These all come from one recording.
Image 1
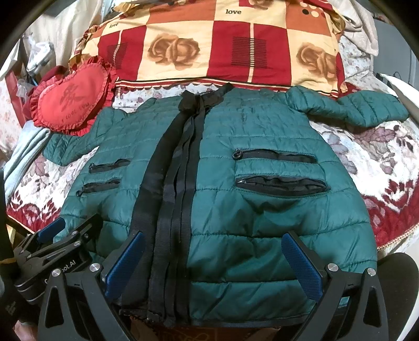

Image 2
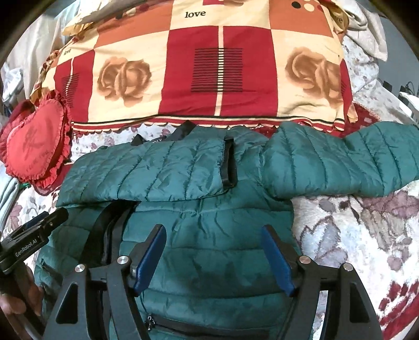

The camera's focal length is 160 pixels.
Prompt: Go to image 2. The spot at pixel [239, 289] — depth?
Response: I'd estimate 0.12m.

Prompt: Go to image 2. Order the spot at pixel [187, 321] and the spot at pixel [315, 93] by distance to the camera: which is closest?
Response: It looks like the spot at pixel [187, 321] is nearer.

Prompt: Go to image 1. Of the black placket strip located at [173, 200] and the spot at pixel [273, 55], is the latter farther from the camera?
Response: Yes.

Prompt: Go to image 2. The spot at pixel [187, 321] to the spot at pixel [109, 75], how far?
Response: ~0.57m

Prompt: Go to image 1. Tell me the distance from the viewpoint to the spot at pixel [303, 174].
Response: I'd say 0.17m.

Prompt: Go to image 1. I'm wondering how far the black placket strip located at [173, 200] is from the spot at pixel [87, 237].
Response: Best guess: 0.10m.

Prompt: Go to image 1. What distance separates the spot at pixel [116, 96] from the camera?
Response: 0.50m, roughly.

